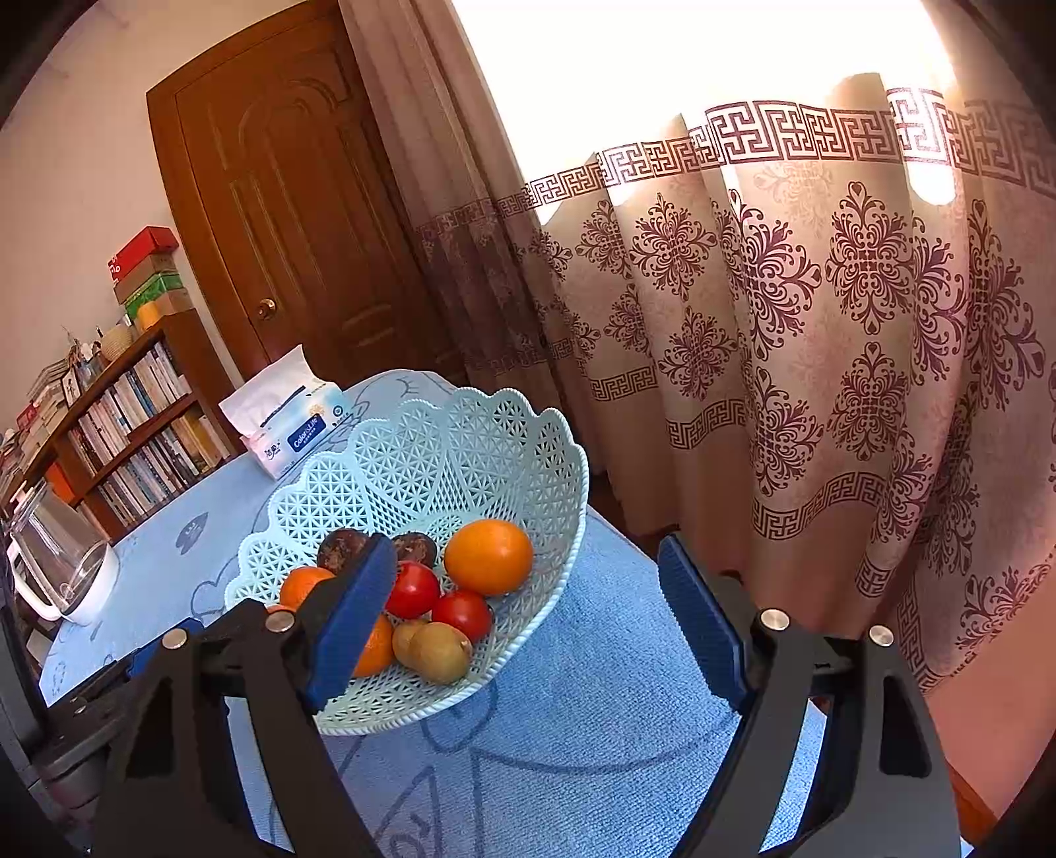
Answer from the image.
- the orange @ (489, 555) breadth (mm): 41
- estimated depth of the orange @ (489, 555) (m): 0.17
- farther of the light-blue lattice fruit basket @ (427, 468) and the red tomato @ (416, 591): light-blue lattice fruit basket
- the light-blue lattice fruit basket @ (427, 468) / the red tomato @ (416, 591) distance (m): 0.11
